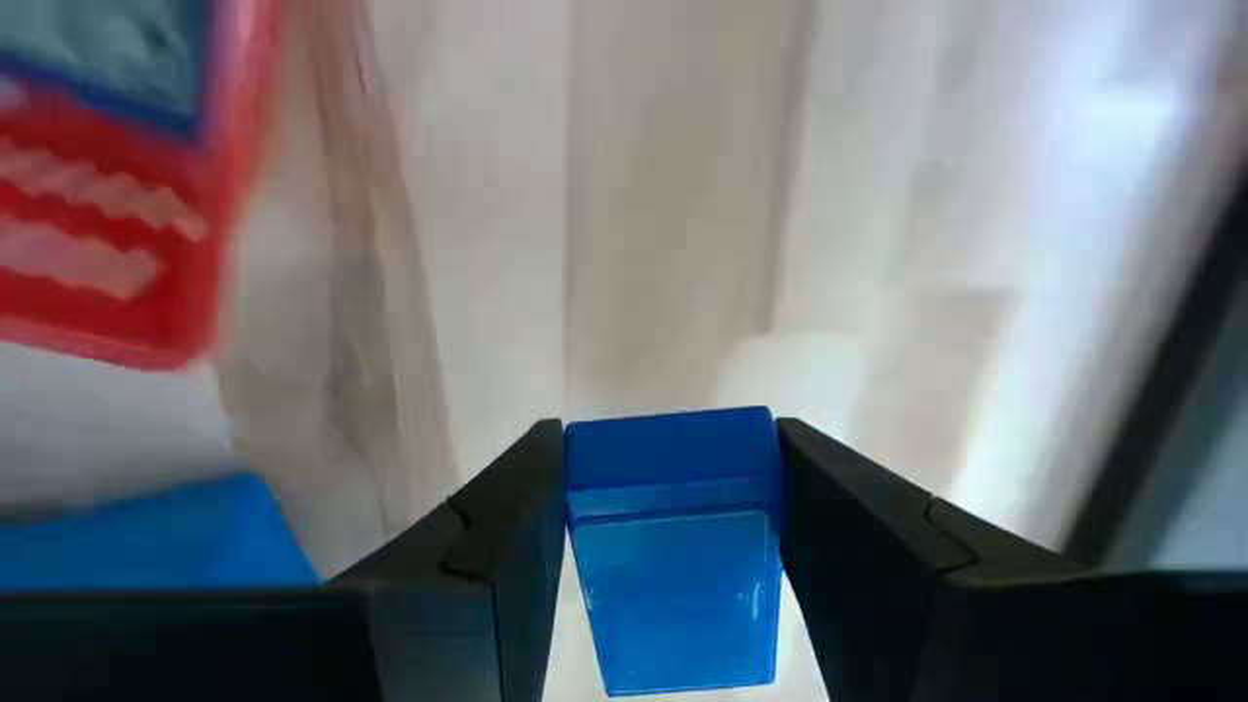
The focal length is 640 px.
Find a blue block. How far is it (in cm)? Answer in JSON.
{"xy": [673, 474], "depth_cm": 9.3}
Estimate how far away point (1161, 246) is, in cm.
18.8
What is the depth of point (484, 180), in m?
0.152
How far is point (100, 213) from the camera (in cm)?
10.7
